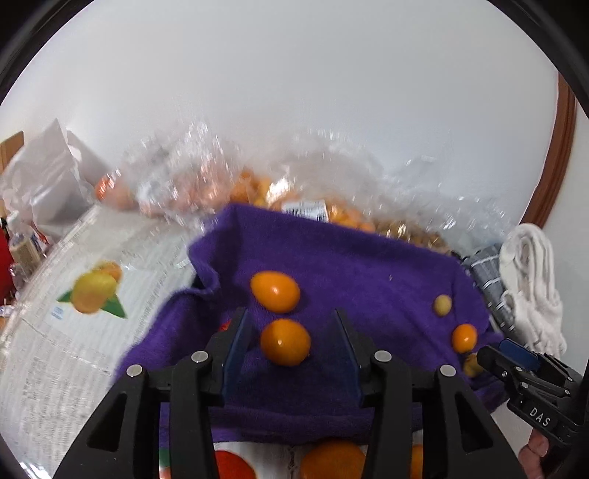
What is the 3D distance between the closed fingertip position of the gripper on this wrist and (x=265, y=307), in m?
0.052

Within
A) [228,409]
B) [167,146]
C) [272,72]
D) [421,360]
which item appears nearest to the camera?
[228,409]

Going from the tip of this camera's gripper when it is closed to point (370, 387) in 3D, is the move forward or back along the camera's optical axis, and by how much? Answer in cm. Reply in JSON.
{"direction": "back", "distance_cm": 6.4}

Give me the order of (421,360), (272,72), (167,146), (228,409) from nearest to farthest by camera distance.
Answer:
(228,409)
(421,360)
(167,146)
(272,72)

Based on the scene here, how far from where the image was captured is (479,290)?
0.276 metres

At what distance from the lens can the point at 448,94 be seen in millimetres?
244

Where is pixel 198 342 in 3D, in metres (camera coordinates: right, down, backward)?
(-0.061, 0.057, -0.132)

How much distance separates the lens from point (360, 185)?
11.92 inches

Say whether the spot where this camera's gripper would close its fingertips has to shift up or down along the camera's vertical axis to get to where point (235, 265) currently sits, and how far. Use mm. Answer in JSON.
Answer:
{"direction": "up", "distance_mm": 25}

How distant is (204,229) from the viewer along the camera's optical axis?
21.4 centimetres

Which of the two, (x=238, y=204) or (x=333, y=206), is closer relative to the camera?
(x=238, y=204)

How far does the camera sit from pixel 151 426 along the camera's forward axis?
4.7 centimetres

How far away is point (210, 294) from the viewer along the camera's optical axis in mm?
142

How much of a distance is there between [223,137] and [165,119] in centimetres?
14.3

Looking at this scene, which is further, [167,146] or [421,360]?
[167,146]

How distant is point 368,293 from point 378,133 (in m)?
0.252

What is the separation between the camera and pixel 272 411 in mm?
121

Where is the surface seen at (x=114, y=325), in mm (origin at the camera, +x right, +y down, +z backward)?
(-143, 57, -136)

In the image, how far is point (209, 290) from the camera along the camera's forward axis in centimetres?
14.0

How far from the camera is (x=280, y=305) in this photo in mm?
173

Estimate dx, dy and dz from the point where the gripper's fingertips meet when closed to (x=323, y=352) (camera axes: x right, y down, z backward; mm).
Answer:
(25, 41, -34)

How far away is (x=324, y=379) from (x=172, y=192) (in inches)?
9.71

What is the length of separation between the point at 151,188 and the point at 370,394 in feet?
0.931

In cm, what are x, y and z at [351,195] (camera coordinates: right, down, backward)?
(8.5, -8.6, -30.5)

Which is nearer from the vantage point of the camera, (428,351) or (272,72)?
(428,351)

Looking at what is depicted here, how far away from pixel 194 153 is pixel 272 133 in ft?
0.409

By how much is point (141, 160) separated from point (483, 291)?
531 millimetres
